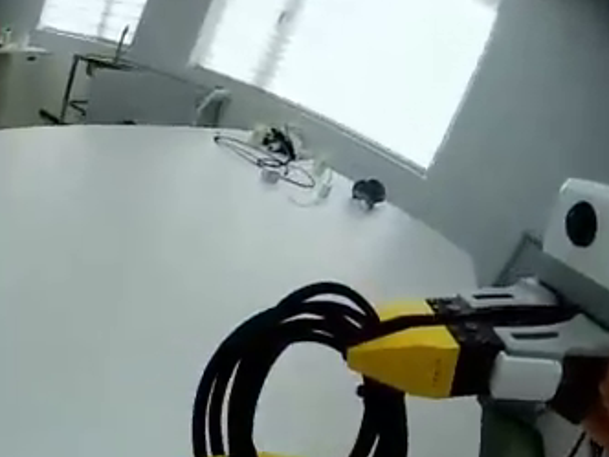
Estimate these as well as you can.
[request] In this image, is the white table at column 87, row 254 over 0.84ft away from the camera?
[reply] Yes.
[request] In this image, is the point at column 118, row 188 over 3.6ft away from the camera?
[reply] No.
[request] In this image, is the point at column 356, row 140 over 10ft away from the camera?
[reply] No.
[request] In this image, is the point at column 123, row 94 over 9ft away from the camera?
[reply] No.
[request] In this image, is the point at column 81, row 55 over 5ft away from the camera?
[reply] Yes.
